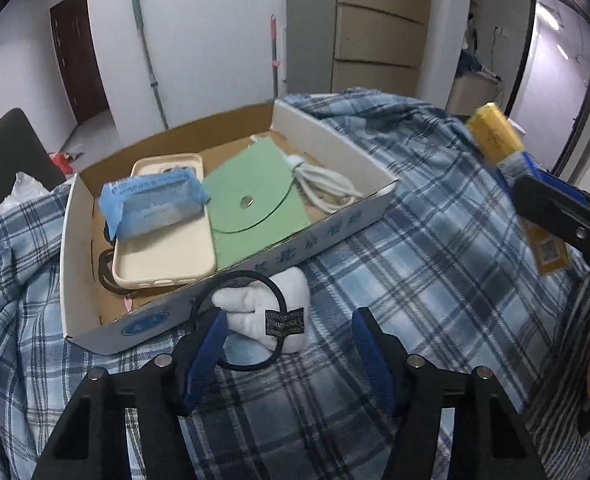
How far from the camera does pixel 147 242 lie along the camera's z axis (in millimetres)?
155

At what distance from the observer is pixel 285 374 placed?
123 mm

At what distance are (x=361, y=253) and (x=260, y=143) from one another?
115 millimetres

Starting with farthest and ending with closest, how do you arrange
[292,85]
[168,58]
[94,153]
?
1. [94,153]
2. [292,85]
3. [168,58]

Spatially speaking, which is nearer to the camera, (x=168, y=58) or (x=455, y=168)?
(x=455, y=168)

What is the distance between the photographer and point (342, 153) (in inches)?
8.31

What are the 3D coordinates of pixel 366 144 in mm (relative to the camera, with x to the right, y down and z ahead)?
(85, -113, 270)

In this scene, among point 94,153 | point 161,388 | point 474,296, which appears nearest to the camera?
point 161,388

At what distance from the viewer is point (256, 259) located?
0.128 meters

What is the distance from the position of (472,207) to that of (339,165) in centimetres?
15.6

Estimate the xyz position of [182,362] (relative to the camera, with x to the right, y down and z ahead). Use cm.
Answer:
(-3.9, 4.2, 7.3)

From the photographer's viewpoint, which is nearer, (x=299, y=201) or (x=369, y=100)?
(x=299, y=201)

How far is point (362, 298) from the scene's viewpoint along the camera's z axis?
0.510ft

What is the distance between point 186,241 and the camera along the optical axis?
6.47 inches

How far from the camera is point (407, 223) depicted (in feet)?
0.656

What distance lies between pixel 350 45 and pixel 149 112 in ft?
3.207

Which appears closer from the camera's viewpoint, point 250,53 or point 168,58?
point 168,58

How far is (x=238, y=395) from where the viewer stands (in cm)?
11.4

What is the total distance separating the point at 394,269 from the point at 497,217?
17.2cm

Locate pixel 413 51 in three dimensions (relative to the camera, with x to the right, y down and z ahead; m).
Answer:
(0.561, -0.886, 0.813)

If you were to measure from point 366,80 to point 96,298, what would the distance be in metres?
1.129

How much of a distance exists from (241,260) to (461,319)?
155 mm

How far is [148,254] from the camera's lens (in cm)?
15.0
